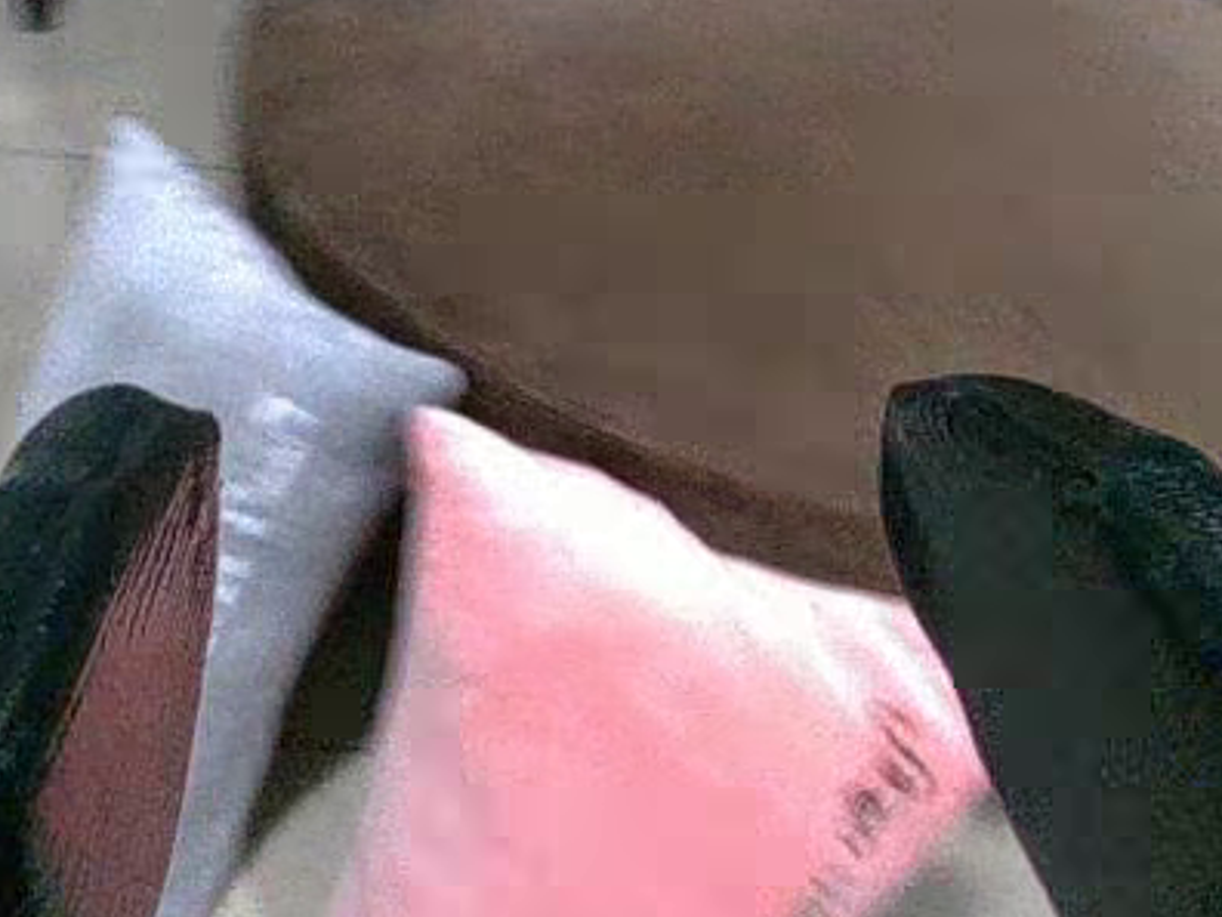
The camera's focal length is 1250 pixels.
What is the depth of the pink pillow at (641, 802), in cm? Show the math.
Real span ≈ 23.0 cm
Endpoints: (381, 739), (915, 869)
Span in the image = sqrt((915 - 381)^2 + (869 - 739)^2) = 550 px
Depth = focal length * real span / span in the image = 1250 * 23.0 / 550 = 52.3 cm
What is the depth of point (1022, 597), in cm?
8.1
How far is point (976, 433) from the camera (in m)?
0.088
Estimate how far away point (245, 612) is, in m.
0.599
